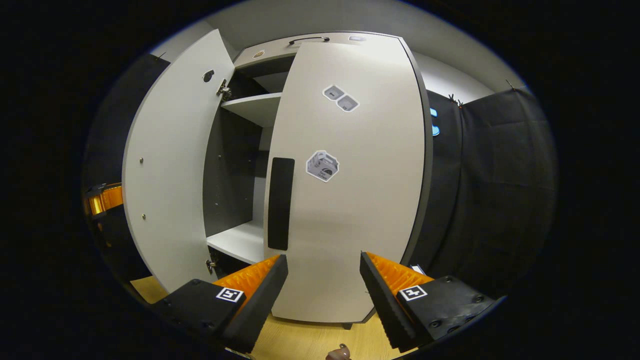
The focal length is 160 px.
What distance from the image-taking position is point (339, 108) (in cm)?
22.6

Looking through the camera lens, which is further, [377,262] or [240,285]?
[377,262]

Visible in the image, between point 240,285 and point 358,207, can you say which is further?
point 358,207

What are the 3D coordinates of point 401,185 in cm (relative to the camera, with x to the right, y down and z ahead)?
(12.2, 0.2, 22.4)

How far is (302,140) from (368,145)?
0.330ft

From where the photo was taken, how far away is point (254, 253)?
1.159ft

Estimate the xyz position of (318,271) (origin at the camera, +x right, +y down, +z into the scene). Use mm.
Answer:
(-5, 178, 249)

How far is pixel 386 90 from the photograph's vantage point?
21.5 cm

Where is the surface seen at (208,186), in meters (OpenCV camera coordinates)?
(-0.310, 0.008, 0.360)

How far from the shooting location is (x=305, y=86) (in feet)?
0.759

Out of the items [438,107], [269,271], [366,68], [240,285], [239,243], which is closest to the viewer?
[240,285]

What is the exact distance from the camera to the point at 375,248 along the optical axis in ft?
0.768

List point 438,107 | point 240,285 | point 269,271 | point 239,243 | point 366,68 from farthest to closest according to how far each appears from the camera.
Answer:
point 438,107 > point 239,243 > point 366,68 > point 269,271 > point 240,285

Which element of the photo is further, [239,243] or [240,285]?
[239,243]

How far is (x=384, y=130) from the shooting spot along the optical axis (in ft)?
0.724

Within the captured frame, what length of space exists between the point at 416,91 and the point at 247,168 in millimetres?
568

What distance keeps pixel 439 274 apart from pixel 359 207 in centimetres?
112.3

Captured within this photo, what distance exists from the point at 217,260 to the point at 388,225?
1.668 ft

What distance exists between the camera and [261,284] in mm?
84

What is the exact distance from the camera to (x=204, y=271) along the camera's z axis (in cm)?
30.8

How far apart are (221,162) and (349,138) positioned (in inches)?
14.92

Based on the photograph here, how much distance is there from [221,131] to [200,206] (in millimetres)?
247

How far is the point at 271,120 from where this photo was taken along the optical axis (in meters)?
0.491
